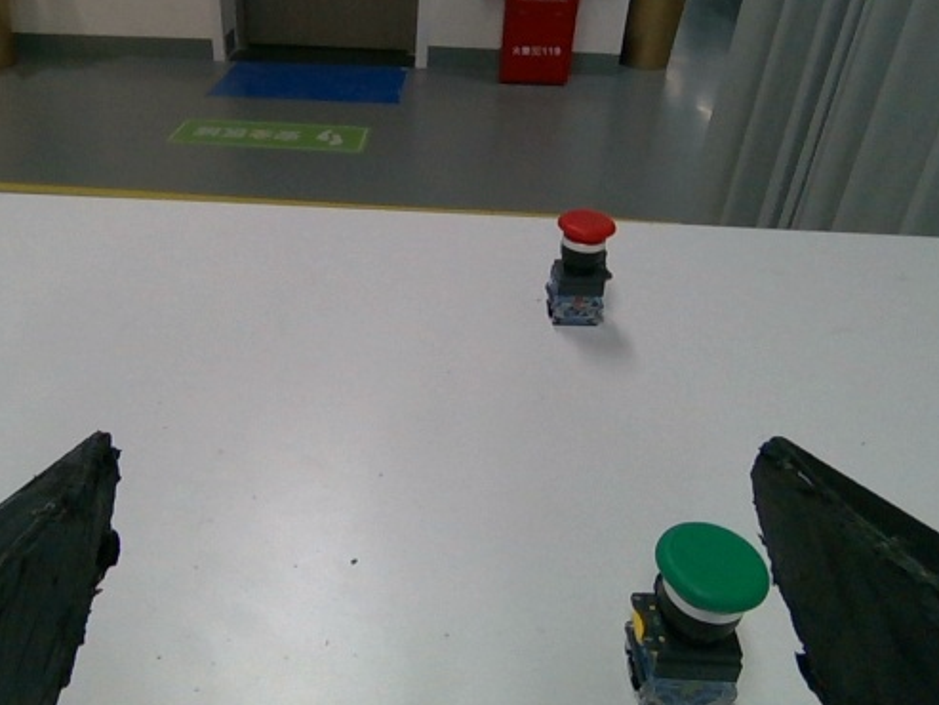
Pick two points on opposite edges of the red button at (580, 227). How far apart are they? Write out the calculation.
Actual size ≈ 3.5 cm
Opposite edges: (560, 227), (616, 227)
Size in the image = 616 - 560 = 56 px
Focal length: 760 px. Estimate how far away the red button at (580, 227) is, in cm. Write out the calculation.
Distance from the camera = focal length * actual size / size in the image = 760 * 3.5 / 56 = 47.5 cm
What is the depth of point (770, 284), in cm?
57.2
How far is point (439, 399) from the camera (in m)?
0.457
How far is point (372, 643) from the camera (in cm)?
32.0
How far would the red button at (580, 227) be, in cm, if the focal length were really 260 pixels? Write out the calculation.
Distance from the camera = focal length * actual size / size in the image = 260 * 3.5 / 56 = 16.2 cm
